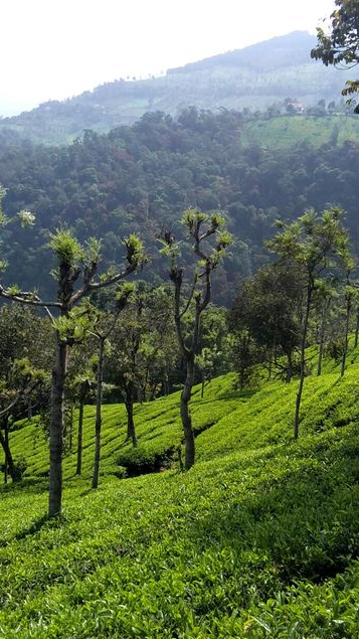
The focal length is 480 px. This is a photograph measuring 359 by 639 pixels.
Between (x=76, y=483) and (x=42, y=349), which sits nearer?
(x=76, y=483)

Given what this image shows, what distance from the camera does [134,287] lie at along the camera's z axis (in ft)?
50.0

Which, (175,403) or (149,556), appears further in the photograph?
(175,403)

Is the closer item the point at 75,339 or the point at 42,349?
the point at 75,339

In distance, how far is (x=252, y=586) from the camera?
5365 mm

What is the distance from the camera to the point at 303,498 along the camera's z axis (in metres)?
7.73

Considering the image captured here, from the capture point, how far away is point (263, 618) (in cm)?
461

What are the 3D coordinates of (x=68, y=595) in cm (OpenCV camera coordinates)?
(-143, 356, 660)

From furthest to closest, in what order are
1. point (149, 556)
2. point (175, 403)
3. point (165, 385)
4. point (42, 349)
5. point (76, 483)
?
1. point (165, 385)
2. point (175, 403)
3. point (42, 349)
4. point (76, 483)
5. point (149, 556)

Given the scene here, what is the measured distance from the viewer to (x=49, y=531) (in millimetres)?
11075

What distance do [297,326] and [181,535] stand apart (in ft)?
106

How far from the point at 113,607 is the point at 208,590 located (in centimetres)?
109

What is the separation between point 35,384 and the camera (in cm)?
2212

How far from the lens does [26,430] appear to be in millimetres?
48680

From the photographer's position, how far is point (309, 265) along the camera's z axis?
16.7m

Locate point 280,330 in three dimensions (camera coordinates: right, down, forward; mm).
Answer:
(8105, 846, 38306)

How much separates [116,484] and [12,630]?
1451 centimetres

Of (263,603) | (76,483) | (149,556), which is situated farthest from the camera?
(76,483)

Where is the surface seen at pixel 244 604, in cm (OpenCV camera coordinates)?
(68, 292, 516)

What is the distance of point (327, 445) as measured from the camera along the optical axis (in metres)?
11.9

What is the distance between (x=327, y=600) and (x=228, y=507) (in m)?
4.03

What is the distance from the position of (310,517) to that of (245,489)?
3.28 meters

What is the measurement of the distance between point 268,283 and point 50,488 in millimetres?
29739
